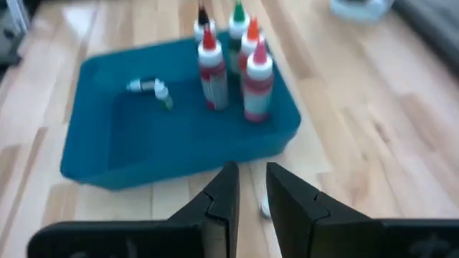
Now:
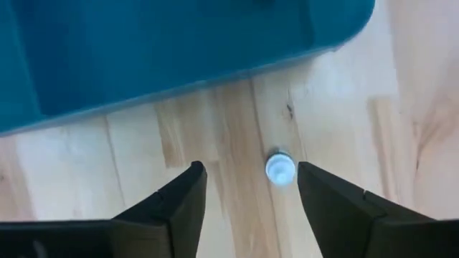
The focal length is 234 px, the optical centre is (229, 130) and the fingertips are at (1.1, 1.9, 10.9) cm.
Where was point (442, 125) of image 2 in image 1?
[360, 189]
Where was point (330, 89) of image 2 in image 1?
[295, 168]
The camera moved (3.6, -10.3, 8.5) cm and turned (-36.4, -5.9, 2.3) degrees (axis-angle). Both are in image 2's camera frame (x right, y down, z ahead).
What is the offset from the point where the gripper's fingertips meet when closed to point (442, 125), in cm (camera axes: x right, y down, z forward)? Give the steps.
Same point in image 1: (360, 189)
Lens distortion: small
Corrected for the turn = (360, 189) rotated by (36.4, 5.9, -2.3) degrees = (402, 26)
Shift in y = 26 - 125 = -99 px
Pixels from centre = 26 - 130 = -104 px
Depth = (focal length · move down - pixels from centre · move ahead) / shift = (234 · (-10.3) - (-104) · 8.5) / (-99) = (-2410.2 - (-884)) / (-99) = -1526.2 / (-99) = 15.4 cm
Right of the camera ≈ 14.2 cm
Down from the camera ≈ -0.3 cm
Offset = (right, down, depth) - fingertips = (14.2, -0.3, 15.4) - (1.1, 1.9, 10.9) = (13.1, -2.2, 4.5) cm
Would closing now pinch that exact spot? no
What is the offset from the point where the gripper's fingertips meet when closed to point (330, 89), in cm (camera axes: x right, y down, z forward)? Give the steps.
Same point in image 1: (295, 168)
Lens distortion: small
Corrected for the turn = (295, 168) rotated by (36.4, 5.9, -2.3) degrees = (330, 4)
Shift in y = 4 - 89 = -85 px
Pixels from centre = 4 - 130 = -126 px
Depth = (focal length · move down - pixels from centre · move ahead) / shift = (234 · (-10.3) - (-126) · 8.5) / (-85) = (-2410.2 - (-1071)) / (-85) = -1339.2 / (-85) = 15.8 cm
Right of the camera = (x - centre x) · depth / focal length = (330 - 229) · 15.8 / 234 = 6.8 cm
Down from the camera = (y - centre y) · depth / focal length = (89 - 130) · 15.8 / 234 = -2.8 cm
Offset = (right, down, depth) - fingertips = (6.8, -2.8, 15.8) - (1.1, 1.9, 10.9) = (5.7, -4.7, 4.9) cm
Would closing now pinch that exact spot? no
